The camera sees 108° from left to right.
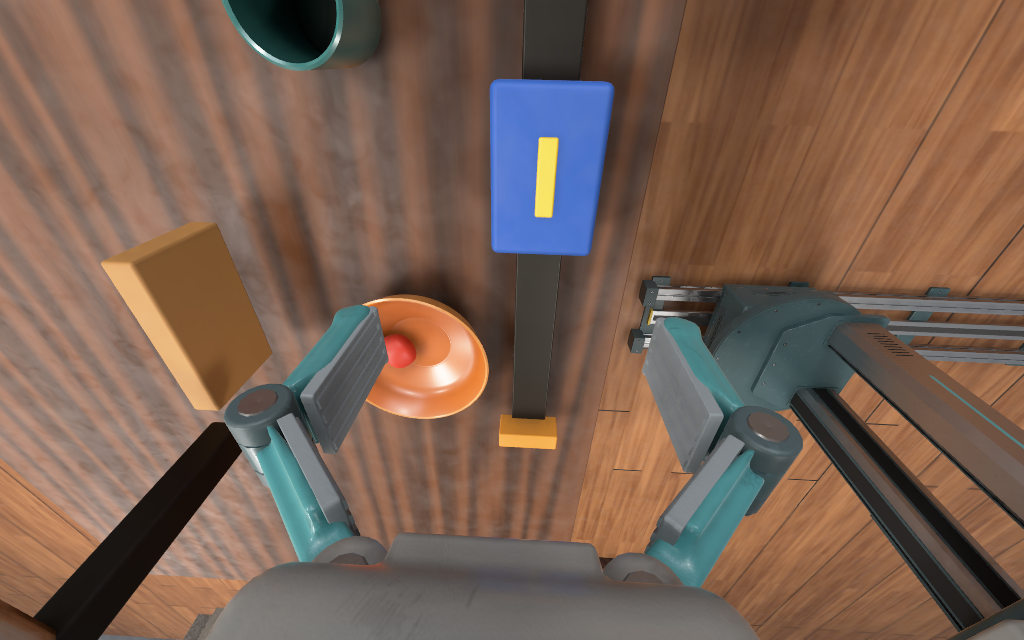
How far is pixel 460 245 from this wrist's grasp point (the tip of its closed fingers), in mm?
281

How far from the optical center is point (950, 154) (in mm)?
997

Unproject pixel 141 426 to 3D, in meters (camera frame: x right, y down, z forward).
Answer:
(-0.594, 0.171, 0.597)

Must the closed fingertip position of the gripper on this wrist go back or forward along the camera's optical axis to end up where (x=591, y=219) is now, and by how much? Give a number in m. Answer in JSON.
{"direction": "forward", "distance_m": 0.171}

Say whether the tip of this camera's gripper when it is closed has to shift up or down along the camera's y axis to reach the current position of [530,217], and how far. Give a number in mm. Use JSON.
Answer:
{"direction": "up", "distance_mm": 92}

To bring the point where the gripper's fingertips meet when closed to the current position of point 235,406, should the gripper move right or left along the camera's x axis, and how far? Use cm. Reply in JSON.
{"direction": "left", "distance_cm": 6.8}

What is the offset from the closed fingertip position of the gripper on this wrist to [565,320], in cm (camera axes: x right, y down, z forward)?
(6.3, -0.6, 30.8)

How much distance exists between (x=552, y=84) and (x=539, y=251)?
0.405 ft

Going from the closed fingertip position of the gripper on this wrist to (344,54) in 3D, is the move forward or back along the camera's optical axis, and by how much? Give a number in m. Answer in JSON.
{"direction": "forward", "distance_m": 0.122}

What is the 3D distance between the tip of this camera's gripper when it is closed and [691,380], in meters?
0.060

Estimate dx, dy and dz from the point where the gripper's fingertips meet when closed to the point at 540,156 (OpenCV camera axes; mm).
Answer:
(20, -130, 144)

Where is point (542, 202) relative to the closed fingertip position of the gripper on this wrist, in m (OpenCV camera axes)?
(0.023, -0.101, 0.163)

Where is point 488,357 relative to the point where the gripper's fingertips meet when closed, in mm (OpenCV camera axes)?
(-31, 42, 346)

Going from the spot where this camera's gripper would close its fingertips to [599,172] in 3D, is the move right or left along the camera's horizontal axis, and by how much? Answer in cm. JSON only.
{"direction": "right", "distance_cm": 6.6}

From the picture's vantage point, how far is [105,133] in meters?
0.352

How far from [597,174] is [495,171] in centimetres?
7.9

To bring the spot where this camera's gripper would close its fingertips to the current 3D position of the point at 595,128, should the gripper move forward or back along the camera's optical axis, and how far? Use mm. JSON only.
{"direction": "forward", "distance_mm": 133}

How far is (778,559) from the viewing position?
2227 mm

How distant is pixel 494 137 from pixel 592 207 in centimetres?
9.3

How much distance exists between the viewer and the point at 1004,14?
2.749ft
